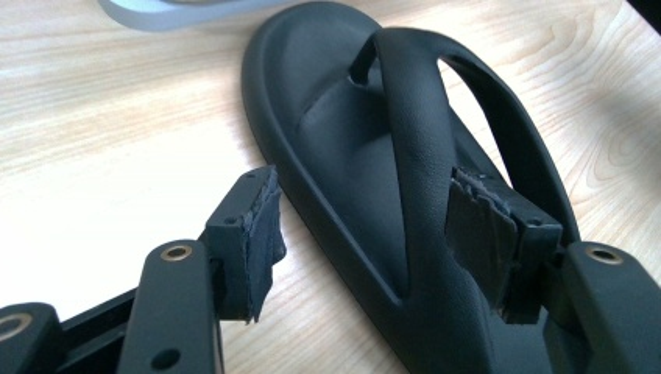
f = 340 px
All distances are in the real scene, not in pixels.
As the crow flies, the spot at pixel (290, 296) to the spot at pixel (373, 50) is 5 inches.
From the camera, the spot at pixel (203, 220) is more distant than the spot at pixel (161, 331) by 4 inches.
The spot at pixel (373, 50) lies at roughly 7 inches from the camera.
From where the picture was taken, the spot at pixel (290, 296) is about 6 inches away.
Between the spot at pixel (155, 270) and the spot at pixel (423, 109), the one more in the foreground is the spot at pixel (155, 270).
In camera coordinates, the spot at pixel (192, 254) has a depth of 3 inches.
